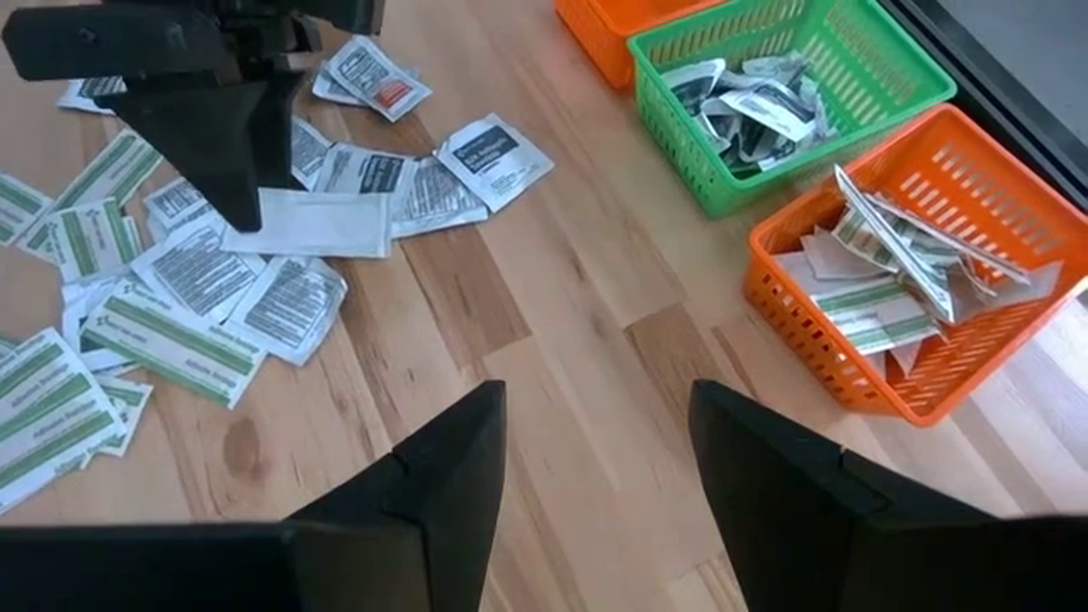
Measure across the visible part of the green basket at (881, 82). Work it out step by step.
True size ≈ 15.3 cm
Opposite edges: (653, 135), (910, 39)
Size in the image = √((910 - 653)² + (135 - 39)²) = 274 px
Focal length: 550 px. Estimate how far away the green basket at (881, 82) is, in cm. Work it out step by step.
Distance = focal length · true size / size in the image = 550 · 15.3 / 274 = 30.7 cm
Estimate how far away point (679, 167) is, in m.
0.329
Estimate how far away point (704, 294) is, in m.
0.309
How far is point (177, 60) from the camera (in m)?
0.179
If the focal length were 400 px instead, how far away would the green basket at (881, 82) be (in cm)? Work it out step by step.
Distance = focal length · true size / size in the image = 400 · 15.3 / 274 = 22.3 cm
